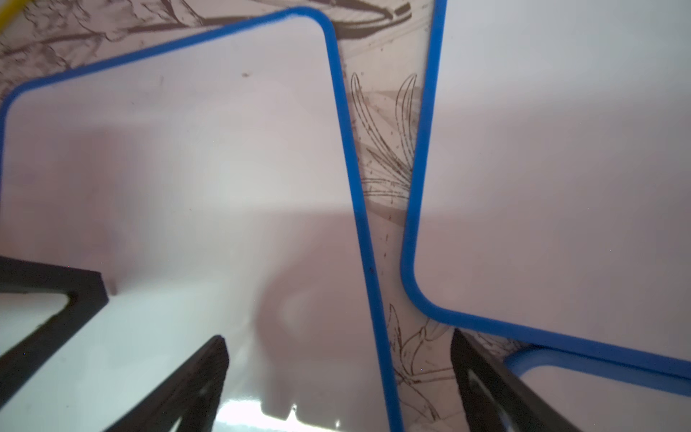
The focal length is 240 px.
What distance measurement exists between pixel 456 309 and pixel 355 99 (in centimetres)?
10.7

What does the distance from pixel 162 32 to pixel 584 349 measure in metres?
0.266

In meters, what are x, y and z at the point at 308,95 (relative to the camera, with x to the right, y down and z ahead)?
(-0.017, -0.059, 0.132)

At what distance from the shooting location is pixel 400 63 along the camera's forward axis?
0.128 m

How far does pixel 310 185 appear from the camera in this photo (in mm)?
124

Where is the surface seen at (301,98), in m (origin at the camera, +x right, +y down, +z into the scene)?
(-0.021, -0.058, 0.132)

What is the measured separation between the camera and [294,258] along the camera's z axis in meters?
0.120

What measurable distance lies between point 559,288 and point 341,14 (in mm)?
167

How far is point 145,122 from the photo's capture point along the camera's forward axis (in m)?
0.142

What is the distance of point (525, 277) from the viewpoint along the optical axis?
0.106 m

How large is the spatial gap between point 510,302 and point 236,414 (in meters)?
0.133

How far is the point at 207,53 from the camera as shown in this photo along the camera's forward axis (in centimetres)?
14.3

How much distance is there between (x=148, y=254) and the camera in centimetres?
13.0

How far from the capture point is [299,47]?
0.447 ft

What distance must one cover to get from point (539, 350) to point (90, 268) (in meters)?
0.223

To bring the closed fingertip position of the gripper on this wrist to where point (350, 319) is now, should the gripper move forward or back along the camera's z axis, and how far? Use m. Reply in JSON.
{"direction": "forward", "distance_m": 0.017}

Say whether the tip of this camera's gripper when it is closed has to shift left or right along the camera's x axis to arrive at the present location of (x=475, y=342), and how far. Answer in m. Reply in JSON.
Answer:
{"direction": "right", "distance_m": 0.048}

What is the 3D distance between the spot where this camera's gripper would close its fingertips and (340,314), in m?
0.019

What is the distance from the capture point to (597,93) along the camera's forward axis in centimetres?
11.3

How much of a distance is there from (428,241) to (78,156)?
0.669ft

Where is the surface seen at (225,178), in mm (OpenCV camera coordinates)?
(-61, -17, 130)

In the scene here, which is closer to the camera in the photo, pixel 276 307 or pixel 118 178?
pixel 276 307

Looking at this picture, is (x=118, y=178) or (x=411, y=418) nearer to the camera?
(x=411, y=418)

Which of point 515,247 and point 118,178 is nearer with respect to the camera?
point 515,247

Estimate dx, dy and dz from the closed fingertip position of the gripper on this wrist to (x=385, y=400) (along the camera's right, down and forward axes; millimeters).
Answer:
(20, 26, 10)
